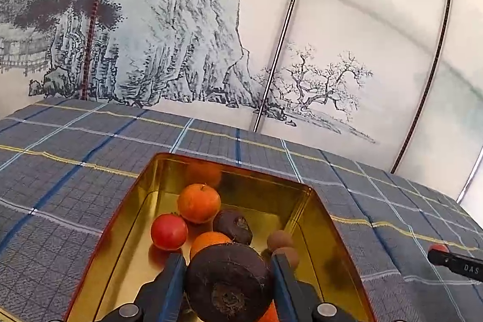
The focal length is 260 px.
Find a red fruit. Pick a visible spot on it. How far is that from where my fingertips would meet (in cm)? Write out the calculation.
Where the fingertips would meet: at (228, 262), depth: about 13.1 cm
Red fruit: at (167, 230), depth: about 19.9 cm
Ahead = object depth - fingertip depth = 19.9 - 13.1 = 6.8 cm
Right of the fingertips: about -4.7 cm
Down from the fingertips: about -0.7 cm
Straight-line distance = sqrt(ahead^2 + right^2 + down^2) = sqrt(6.8^2 + (-4.7)^2 + (-0.7)^2) = 8.3 cm
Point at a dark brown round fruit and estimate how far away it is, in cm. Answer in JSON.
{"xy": [229, 281], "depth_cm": 9.8}
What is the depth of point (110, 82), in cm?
59.2
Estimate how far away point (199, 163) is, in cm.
26.3
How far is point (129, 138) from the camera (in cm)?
39.1
